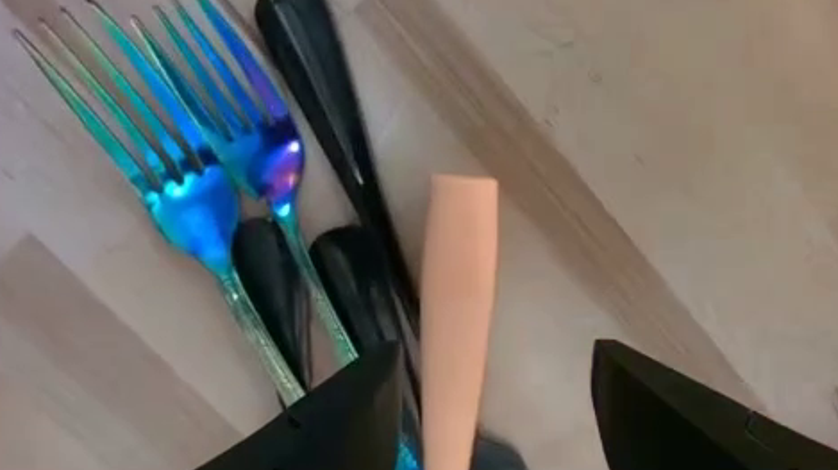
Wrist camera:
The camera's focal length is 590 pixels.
**From this vantage point, how far off is the blue fork at x=234, y=140? A rough figure will do.**
Approximately 16 centimeters.

**What vertical correction in the tool frame aligns the tool tip with the blue fork at x=234, y=140? A rough figure will do.**
Up by 3 centimeters.

**To center the gripper on the blue fork at x=234, y=140, go left or right?**
Left.

